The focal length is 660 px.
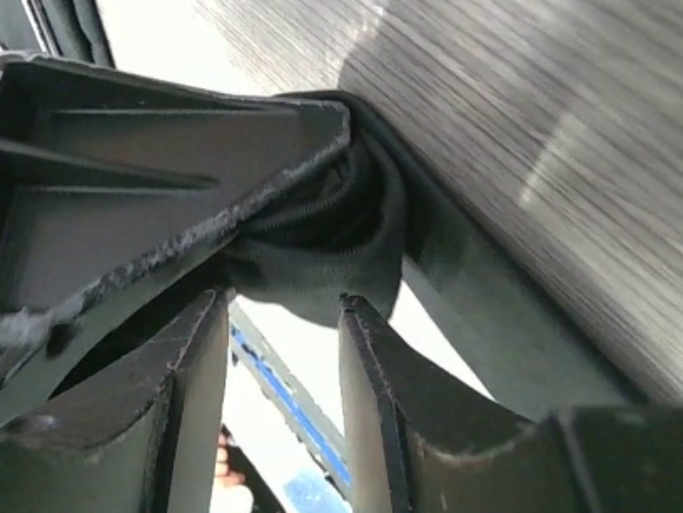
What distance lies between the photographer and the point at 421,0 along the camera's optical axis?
12.0 cm

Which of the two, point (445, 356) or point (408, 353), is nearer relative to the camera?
point (408, 353)

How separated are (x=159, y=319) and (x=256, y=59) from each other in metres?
0.08

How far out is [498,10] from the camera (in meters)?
0.11

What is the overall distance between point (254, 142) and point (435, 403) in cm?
8.8

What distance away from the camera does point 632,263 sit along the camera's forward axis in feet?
0.38

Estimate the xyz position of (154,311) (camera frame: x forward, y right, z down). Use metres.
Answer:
(0.159, -0.046, 0.014)

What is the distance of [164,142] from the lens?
151mm

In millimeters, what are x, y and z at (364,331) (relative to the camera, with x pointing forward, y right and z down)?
(115, 4, 13)

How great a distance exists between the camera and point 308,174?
15.0 centimetres

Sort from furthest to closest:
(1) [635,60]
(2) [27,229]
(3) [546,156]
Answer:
(2) [27,229] → (3) [546,156] → (1) [635,60]

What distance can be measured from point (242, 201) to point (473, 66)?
57mm

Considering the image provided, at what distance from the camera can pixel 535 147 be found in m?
0.12

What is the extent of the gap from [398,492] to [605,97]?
67mm

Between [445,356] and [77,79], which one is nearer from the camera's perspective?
[77,79]

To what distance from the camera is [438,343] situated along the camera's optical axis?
0.658 feet

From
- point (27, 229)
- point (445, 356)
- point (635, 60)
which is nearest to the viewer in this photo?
point (635, 60)

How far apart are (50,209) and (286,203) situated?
5.3cm

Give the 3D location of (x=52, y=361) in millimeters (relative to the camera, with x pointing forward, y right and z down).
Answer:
(122, -55, 20)

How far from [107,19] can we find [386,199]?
0.20 m

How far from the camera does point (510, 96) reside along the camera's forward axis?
0.382ft

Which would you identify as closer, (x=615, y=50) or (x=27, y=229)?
(x=615, y=50)

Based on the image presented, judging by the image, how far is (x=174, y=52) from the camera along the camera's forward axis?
0.24 metres
